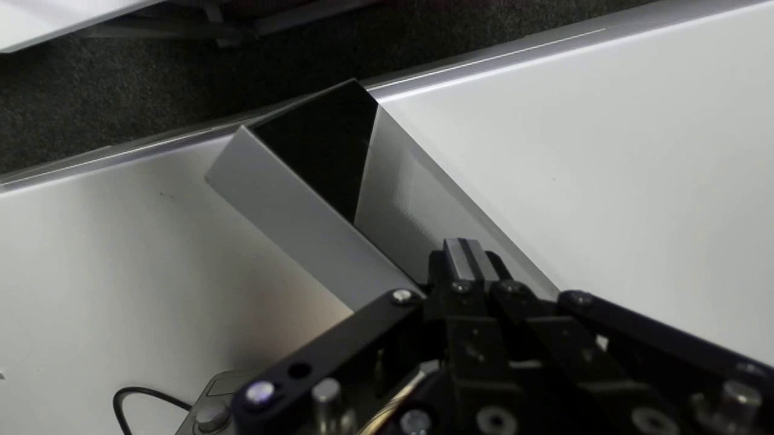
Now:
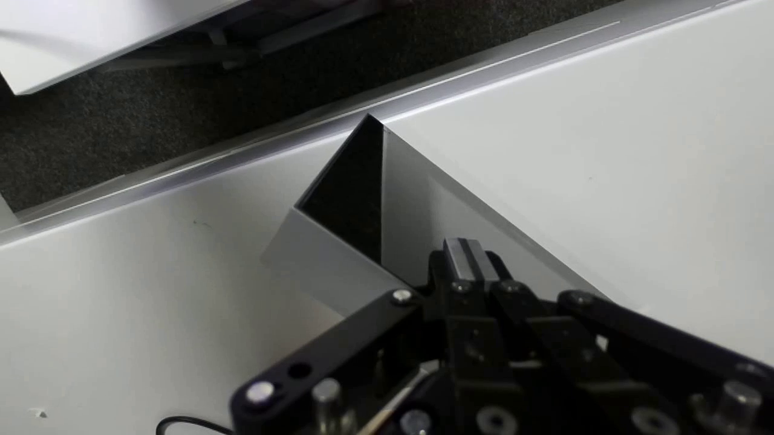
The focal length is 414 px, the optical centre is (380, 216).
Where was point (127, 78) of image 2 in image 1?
[120, 48]
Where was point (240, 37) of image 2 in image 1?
[238, 16]
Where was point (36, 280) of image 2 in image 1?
[2, 239]
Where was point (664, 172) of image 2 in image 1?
[627, 178]
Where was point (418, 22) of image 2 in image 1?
[417, 15]
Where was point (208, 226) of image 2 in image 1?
[178, 198]
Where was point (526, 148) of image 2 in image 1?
[495, 144]
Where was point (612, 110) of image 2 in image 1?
[580, 113]
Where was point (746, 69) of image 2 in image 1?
[712, 83]
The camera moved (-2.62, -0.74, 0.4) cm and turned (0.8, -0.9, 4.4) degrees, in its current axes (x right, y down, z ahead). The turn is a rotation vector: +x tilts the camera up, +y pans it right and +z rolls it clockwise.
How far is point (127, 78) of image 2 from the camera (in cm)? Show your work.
Match in image 1: (120, 48)
Lens distortion: small
With the camera's turn undone = (120, 48) rotated by (-0.8, 0.9, -4.4) degrees = (119, 76)
Disparity in x = 119 - 127 = -8 px, too small to triangulate
Depth ~ 129.7 cm
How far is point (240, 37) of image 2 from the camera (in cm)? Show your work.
Match in image 1: (238, 16)
Lens distortion: small
With the camera's turn undone = (238, 16) rotated by (-0.8, 0.9, -4.4) degrees = (232, 35)
Disparity in x = 232 - 240 = -8 px, too small to triangulate
Depth ~ 115.2 cm
